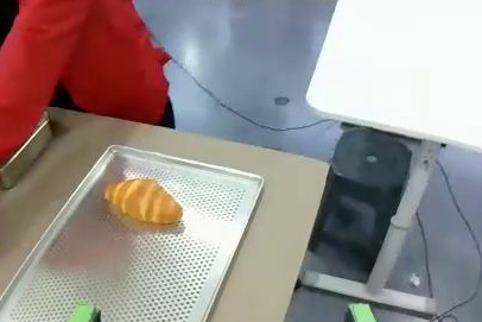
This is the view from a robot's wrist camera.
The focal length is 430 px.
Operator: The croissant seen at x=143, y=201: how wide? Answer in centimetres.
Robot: 7.2
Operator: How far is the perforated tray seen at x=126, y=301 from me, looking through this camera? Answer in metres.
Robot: 0.590
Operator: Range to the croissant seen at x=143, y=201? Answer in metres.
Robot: 0.661
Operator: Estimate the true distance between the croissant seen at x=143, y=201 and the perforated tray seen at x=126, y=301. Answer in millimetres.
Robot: 158
